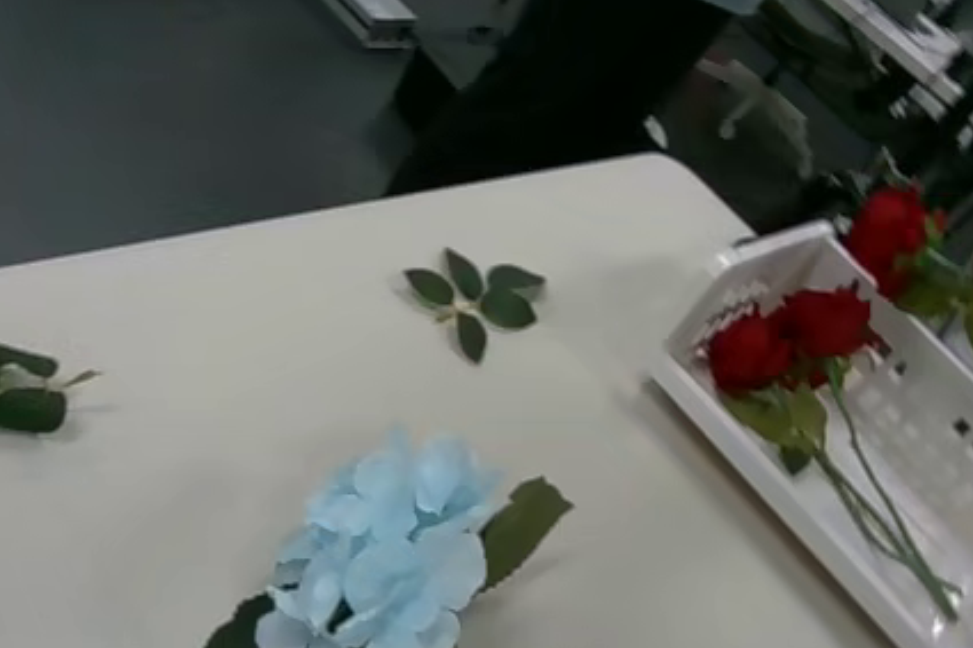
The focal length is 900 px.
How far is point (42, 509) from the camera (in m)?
0.440
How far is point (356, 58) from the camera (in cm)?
249.9
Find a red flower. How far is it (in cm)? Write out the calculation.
Pixel: (887, 236)
Opposite edges: (869, 272), (919, 192)
Apparent size = √((919 - 869)² + (272 - 192)²) = 94 px
True size ≈ 8.3 cm
Distance = focal length · true size / apparent size = 900 · 8.3 / 94 = 79.5 cm
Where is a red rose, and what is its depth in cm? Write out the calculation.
Pixel: (747, 353)
Opposite edges: (713, 375), (781, 334)
Apparent size = √((781 - 713)² + (375 - 334)²) = 79 px
True size ≈ 6.8 cm
Distance = focal length · true size / apparent size = 900 · 6.8 / 79 = 77.5 cm
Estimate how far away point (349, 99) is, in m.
2.340
